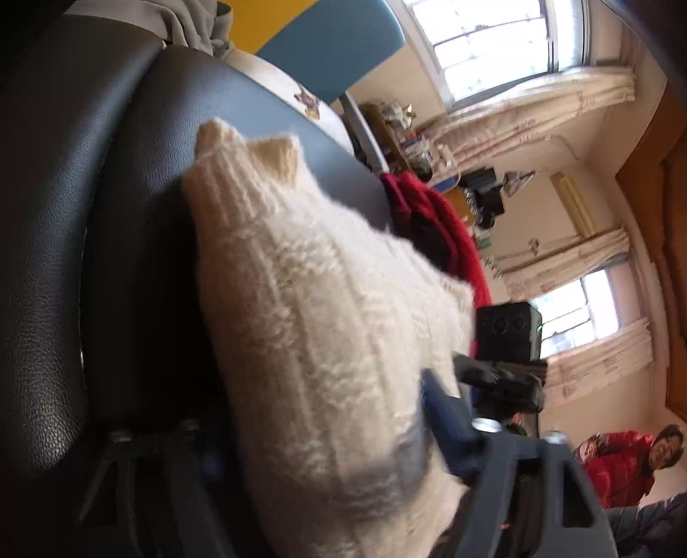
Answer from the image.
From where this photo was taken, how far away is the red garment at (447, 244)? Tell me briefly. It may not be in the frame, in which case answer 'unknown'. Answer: About 0.448 m.
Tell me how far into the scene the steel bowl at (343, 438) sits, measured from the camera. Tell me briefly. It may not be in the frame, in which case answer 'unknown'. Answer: unknown
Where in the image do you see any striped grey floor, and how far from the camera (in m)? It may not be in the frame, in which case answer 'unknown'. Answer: unknown
